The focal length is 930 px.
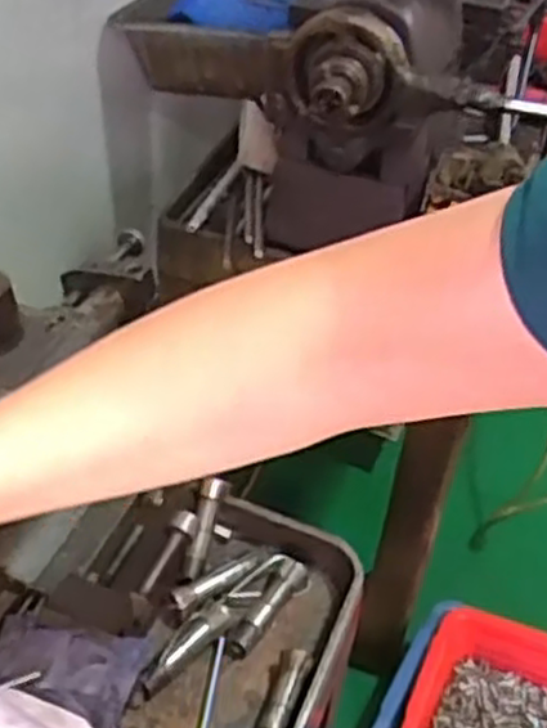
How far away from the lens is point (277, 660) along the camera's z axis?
643 millimetres

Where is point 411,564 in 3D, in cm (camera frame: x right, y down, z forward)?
(18.3, 26.8, 124.6)

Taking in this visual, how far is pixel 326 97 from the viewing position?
2.579 feet

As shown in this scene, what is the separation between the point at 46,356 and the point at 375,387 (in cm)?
20.3

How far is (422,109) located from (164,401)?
550mm

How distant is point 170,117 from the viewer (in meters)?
1.42

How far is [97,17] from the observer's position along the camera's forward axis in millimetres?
1205

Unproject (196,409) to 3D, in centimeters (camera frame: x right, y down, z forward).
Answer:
(-2.9, 1.7, 34.3)

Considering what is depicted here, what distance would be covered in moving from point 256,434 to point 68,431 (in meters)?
0.07

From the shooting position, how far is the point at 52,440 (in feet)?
1.11

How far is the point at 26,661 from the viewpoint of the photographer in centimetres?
37.2

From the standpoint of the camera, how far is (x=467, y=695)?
124.1cm

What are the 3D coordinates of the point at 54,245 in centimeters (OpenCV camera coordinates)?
(-27.2, -14.7, 114.8)

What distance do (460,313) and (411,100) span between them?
53.5cm

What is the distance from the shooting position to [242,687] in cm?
63.3

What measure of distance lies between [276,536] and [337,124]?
1.198 ft

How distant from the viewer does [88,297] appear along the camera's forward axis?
548mm

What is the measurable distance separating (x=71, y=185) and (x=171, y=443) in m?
0.90
